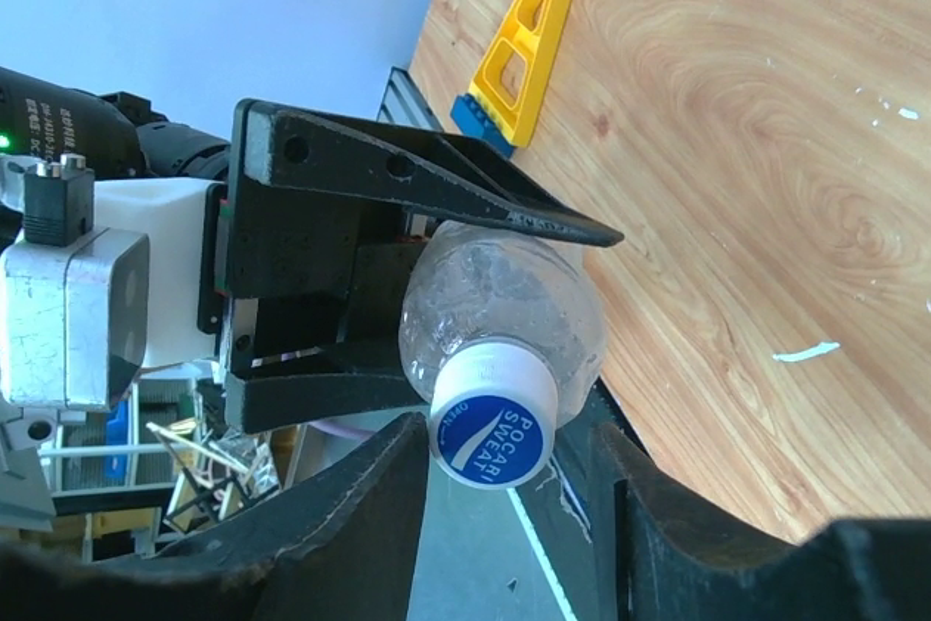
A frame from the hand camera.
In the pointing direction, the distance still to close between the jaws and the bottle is 4cm.
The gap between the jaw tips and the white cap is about 1cm.
